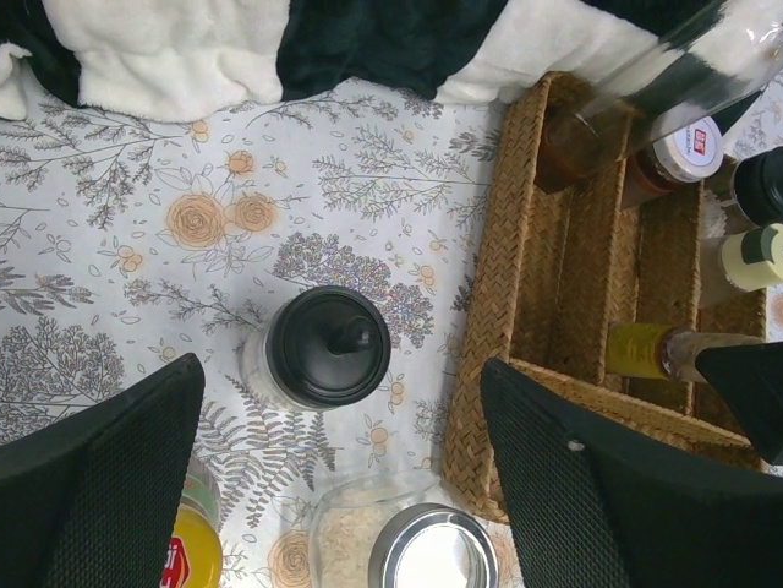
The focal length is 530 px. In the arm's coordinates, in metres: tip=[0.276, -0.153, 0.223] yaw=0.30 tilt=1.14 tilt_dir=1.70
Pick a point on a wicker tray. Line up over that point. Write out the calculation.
Wicker tray: at (570, 251)
Going straight down, the gripper lands at: (233, 400)
Offset right in the picture ~ 0.278 m
Offset up in the picture ~ 0.130 m
Picture right, in the arm's axes = (cos(yaw), sin(yaw)) = (cos(0.30), sin(0.30)) = (0.955, 0.296)
Picture up, in the arm's axes = (-sin(yaw), cos(yaw)) = (-0.296, 0.955)
Move = offset right * picture right + offset up * picture up = 0.278 * (0.955, 0.296) + 0.130 * (-0.296, 0.955) = (0.227, 0.206) m
New position = tip + move = (0.276, -0.153) + (0.227, 0.206) = (0.503, 0.053) m
Distance to move = sqrt(0.227**2 + 0.206**2) = 0.307 m
Lined up before the move (within 0.02 m)? 0.307 >= 0.02, so no
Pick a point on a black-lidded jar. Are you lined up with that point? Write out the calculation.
Black-lidded jar: at (317, 354)
Going straight down, the gripper lands at: (233, 400)
Offset right in the picture ~ 0.023 m
Offset up in the picture ~ 0.017 m
Picture right, in the arm's axes = (cos(yaw), sin(yaw)) = (cos(0.30), sin(0.30)) = (0.955, 0.296)
Picture up, in the arm's axes = (-sin(yaw), cos(yaw)) = (-0.296, 0.955)
Move = offset right * picture right + offset up * picture up = 0.023 * (0.955, 0.296) + 0.017 * (-0.296, 0.955) = (0.017, 0.023) m
New position = tip + move = (0.276, -0.153) + (0.017, 0.023) = (0.293, -0.130) m
Distance to move = sqrt(0.017**2 + 0.023**2) = 0.029 m
Lined up (within 0.02 m)? 0.029 >= 0.02, so no
